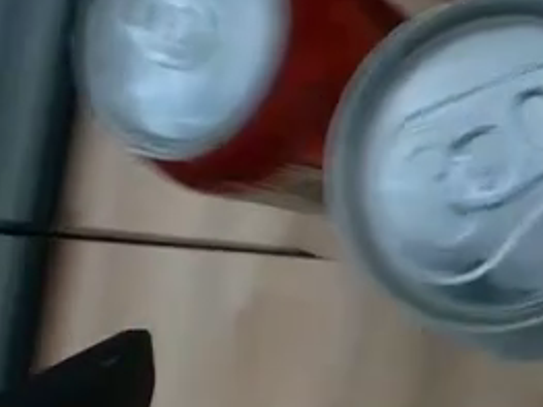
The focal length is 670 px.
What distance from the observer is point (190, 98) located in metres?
0.12

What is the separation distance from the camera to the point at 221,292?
0.33 metres

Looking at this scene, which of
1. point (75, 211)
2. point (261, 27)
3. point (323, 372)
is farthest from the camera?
point (75, 211)

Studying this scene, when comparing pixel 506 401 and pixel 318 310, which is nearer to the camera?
pixel 506 401

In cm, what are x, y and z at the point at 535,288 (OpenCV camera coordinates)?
(3.5, 1.1, 8.6)

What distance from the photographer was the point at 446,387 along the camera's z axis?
258 mm

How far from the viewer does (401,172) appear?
0.322 ft

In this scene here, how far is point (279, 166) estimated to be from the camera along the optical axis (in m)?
0.13

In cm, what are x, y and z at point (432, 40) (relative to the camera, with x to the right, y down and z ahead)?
(2.4, -2.4, 9.9)

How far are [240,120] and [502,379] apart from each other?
17.7 cm

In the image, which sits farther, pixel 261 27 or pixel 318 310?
pixel 318 310

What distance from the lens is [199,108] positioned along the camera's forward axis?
12.1 cm

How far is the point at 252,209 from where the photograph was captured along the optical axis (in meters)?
0.33

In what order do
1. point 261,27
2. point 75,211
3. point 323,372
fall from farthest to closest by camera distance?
point 75,211
point 323,372
point 261,27

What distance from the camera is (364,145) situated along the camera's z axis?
0.10m

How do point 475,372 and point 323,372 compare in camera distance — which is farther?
point 323,372

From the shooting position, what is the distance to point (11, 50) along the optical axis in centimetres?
44.1

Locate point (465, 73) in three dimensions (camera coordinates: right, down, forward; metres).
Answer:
(0.028, -0.019, 0.095)

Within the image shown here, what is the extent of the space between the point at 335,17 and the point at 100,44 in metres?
0.05

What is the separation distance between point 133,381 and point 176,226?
260 mm

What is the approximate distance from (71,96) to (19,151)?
1.92 inches

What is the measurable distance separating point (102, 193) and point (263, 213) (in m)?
0.12

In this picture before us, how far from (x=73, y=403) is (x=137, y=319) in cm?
29.3
